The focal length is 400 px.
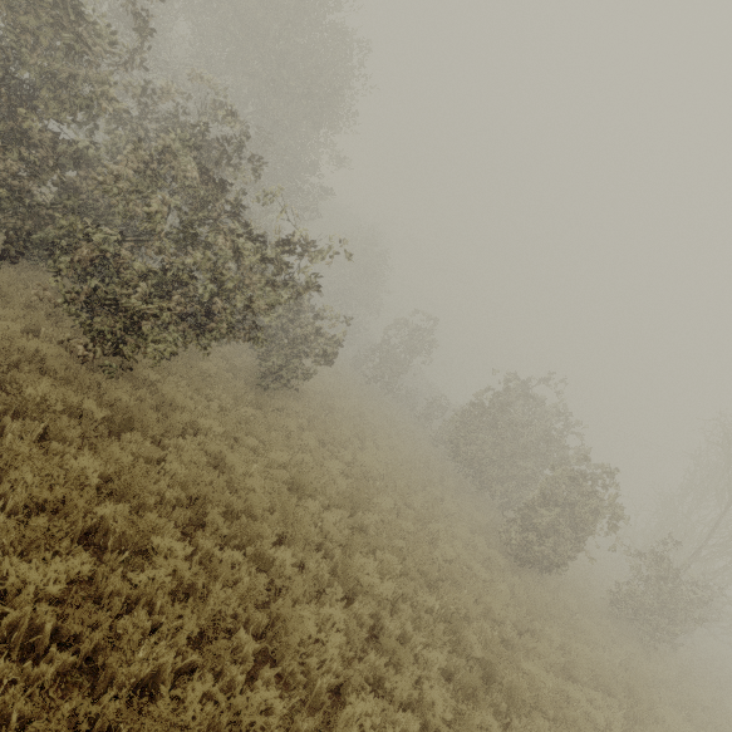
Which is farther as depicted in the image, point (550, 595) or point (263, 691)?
point (550, 595)

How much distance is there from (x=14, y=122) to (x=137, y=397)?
618 cm

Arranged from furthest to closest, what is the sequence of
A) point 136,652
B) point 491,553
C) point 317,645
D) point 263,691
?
point 491,553 > point 317,645 > point 263,691 > point 136,652

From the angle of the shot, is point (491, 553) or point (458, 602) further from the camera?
point (491, 553)

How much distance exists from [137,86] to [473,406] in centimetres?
1790

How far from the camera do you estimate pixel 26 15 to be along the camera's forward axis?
24.0 feet

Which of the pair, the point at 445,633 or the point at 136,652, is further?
the point at 445,633

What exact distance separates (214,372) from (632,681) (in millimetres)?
14212

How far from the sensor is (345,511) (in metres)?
9.59

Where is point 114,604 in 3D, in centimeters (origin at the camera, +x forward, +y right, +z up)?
(461, -292, -277)

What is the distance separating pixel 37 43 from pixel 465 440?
62.0ft

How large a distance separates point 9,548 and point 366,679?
192 inches

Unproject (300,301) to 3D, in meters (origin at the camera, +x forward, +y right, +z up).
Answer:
(15.06, -2.46, 2.40)

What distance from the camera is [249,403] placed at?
13188 millimetres

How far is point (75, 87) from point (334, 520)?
1101 centimetres

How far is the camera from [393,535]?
34.2 ft

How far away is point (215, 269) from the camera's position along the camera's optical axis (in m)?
8.68

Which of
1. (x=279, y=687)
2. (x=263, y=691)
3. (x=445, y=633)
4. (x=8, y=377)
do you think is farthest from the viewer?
(x=445, y=633)

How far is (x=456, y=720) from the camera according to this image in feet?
20.4

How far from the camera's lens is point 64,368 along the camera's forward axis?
7.54m

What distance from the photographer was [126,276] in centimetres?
815
